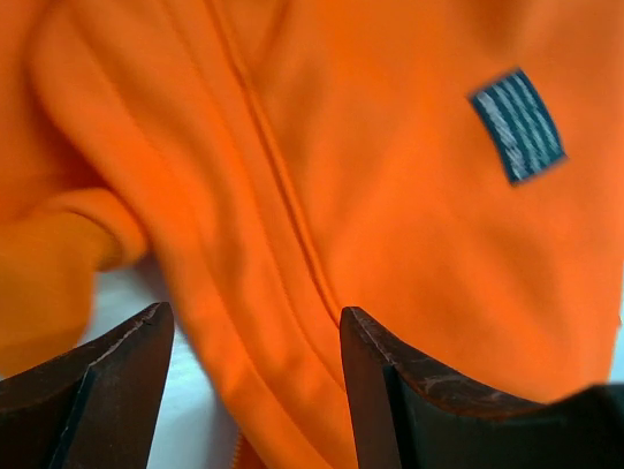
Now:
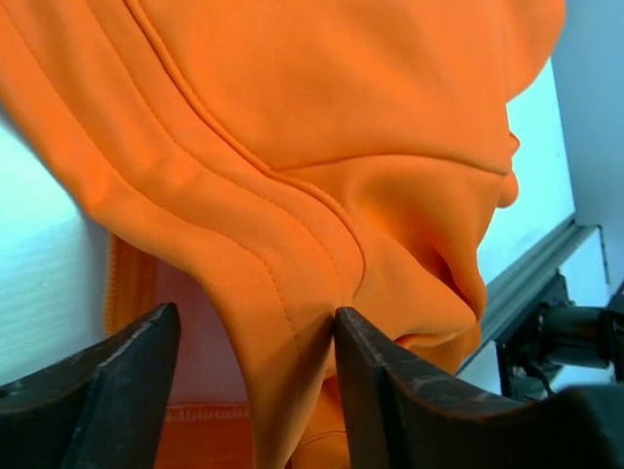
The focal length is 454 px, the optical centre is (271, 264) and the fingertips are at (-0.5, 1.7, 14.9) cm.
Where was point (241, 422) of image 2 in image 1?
out of view
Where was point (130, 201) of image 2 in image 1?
[259, 395]
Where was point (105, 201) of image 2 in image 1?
[238, 390]
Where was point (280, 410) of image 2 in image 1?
out of view
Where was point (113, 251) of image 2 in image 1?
[238, 448]
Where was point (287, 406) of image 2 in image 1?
out of view
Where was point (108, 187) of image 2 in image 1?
[243, 377]
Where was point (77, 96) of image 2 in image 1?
[236, 298]
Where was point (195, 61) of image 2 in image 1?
[339, 271]
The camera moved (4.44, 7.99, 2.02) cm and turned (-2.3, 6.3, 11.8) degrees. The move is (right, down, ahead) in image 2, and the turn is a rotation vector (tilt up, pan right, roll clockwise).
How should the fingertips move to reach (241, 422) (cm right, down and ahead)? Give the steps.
In image 1: out of view, so can't triangulate
Depth by eye ≈ 18.8 cm
Right of the camera = (x - centre x) * depth / focal length = (241 - 271) * 18.8 / 454 = -1.2 cm
Down from the camera = (y - centre y) * depth / focal length = (422 - 264) * 18.8 / 454 = 6.5 cm
From the fingertips = (right, down, depth) - fingertips = (-1.2, 6.5, 18.8) - (-0.5, 1.7, 14.9) = (-0.7, 4.8, 3.9) cm
Would the fingertips close on that exact spot? no
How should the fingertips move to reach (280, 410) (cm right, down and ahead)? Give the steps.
In image 1: out of view, so can't triangulate
Depth by eye ≈ 14.2 cm
Right of the camera = (x - centre x) * depth / focal length = (280 - 271) * 14.2 / 454 = 0.3 cm
Down from the camera = (y - centre y) * depth / focal length = (410 - 264) * 14.2 / 454 = 4.6 cm
From the fingertips = (right, down, depth) - fingertips = (0.3, 4.6, 14.2) - (-0.5, 1.7, 14.9) = (0.8, 2.9, -0.7) cm
Would the fingertips close on that exact spot? maybe
